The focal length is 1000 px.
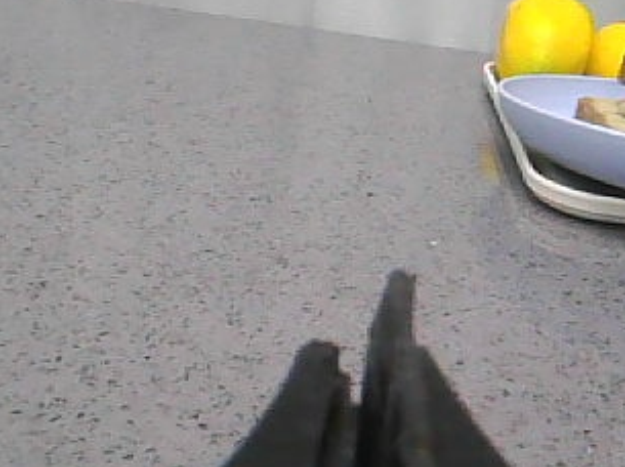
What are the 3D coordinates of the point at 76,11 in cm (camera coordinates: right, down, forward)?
(-17.1, -16.2, 73.8)

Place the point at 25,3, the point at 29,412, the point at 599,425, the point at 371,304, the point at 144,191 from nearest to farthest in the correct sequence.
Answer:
the point at 29,412, the point at 599,425, the point at 371,304, the point at 144,191, the point at 25,3

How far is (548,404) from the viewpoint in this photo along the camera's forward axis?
311 millimetres

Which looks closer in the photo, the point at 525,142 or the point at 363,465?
the point at 363,465

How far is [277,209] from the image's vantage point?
43.3 cm

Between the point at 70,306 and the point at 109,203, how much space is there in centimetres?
9.0

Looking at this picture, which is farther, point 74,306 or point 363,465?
point 74,306

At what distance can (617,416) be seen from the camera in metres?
0.309

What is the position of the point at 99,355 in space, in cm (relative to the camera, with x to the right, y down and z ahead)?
(-6.4, 3.7, 31.2)

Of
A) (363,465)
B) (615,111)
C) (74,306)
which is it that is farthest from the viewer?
(615,111)

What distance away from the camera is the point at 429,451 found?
0.092 m

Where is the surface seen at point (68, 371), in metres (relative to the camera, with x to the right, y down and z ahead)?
(-0.071, 0.040, 0.302)

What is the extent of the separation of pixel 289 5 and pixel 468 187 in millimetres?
342

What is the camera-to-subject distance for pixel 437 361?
327 mm

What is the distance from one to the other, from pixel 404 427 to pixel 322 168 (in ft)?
1.293

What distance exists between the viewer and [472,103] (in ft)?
2.085

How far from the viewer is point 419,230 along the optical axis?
1.406ft

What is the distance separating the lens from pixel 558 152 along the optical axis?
44.9 cm

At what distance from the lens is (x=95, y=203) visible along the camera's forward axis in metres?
0.418

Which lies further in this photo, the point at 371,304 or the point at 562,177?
the point at 562,177

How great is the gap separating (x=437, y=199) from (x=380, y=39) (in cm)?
34.1

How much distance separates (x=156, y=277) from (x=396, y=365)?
0.260 m

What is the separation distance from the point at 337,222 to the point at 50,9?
1.303ft
